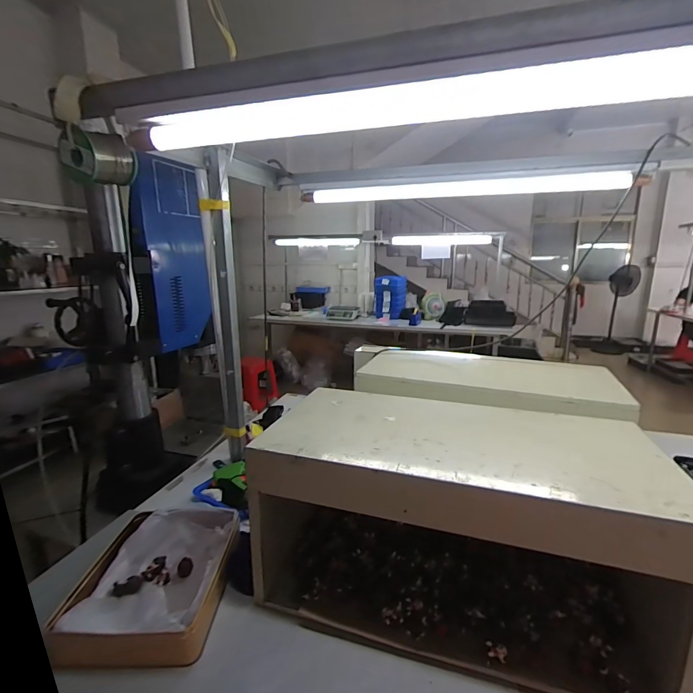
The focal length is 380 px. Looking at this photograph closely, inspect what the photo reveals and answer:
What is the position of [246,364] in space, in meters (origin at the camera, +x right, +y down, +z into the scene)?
(-0.678, 0.123, 2.617)

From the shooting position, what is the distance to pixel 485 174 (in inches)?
39.58

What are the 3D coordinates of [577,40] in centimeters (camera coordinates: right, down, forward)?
(21.5, -28.4, 35.7)

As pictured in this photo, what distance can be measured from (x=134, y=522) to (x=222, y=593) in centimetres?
21.6

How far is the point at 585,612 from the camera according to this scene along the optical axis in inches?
22.92

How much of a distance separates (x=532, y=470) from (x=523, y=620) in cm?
25.3

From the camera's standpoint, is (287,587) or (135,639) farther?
(287,587)

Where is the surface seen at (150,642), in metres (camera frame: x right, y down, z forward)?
(-0.258, 0.389, 0.505)

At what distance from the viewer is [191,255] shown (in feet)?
3.426

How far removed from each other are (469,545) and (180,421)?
95.0 cm

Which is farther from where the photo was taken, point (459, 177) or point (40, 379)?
point (40, 379)

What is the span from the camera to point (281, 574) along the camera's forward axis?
25.83 inches

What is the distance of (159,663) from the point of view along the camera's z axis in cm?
51.2

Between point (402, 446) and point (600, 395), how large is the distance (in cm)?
46.4

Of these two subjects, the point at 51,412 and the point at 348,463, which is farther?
the point at 51,412

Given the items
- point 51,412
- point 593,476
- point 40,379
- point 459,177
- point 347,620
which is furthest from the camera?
point 51,412

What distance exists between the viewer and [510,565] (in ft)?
2.134

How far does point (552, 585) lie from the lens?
1.986 ft

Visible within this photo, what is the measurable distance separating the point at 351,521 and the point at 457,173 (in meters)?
0.875

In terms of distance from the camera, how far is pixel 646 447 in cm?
56.4

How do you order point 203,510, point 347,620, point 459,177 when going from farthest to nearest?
1. point 459,177
2. point 203,510
3. point 347,620

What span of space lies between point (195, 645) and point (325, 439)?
0.331 m

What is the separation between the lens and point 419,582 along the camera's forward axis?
2.094 feet
